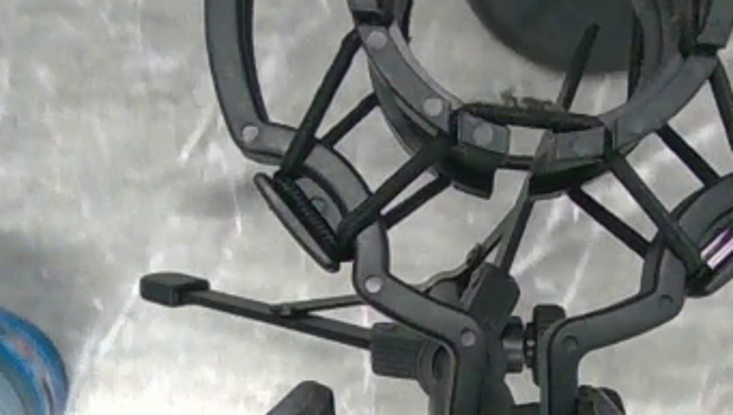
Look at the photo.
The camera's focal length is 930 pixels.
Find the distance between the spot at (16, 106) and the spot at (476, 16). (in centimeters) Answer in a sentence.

A straight line from the spot at (16, 106) to the spot at (476, 16) would be 17.2 centimetres long.

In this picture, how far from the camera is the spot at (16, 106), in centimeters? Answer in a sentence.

The camera is separated from the spot at (16, 106) by 35.9 centimetres.

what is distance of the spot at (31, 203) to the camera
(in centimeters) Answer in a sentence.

The z-distance from the camera to the spot at (31, 203) is 36.3 centimetres.

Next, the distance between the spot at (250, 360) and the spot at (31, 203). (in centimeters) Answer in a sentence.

The straight-line distance between the spot at (250, 360) and the spot at (31, 203) is 9.9 centimetres.

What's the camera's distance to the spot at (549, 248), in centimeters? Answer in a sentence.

From where the picture was taken, the spot at (549, 248) is about 37.4 centimetres away.

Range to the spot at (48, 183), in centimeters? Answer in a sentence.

The spot at (48, 183) appears at a camera distance of 36.2 centimetres.

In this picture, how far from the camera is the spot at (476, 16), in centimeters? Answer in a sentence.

The spot at (476, 16) lies at roughly 36.3 centimetres from the camera.

